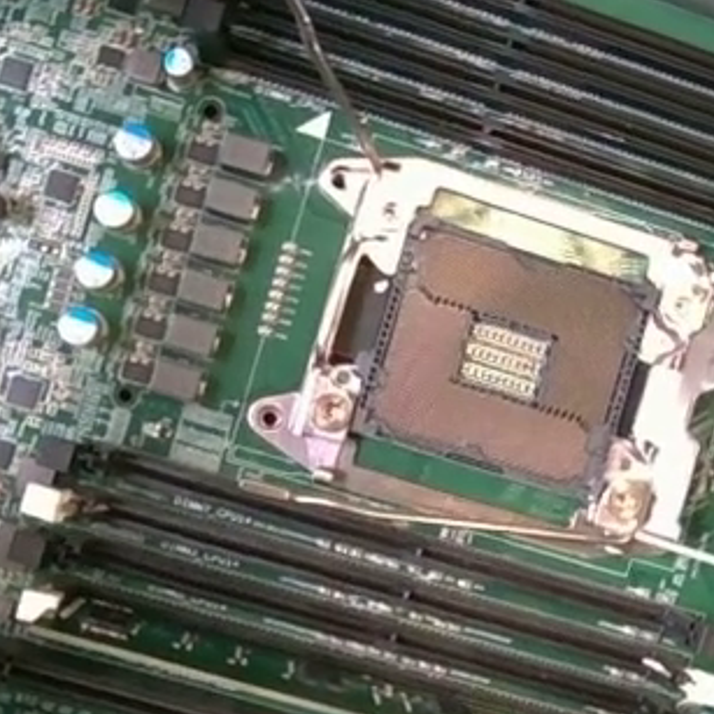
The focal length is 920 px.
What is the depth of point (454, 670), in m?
0.210
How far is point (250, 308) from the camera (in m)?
0.208
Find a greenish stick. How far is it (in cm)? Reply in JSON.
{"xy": [384, 677], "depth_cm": 20.7}
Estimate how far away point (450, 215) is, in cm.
21.0
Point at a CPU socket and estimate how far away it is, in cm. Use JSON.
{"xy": [512, 361], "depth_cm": 21.2}
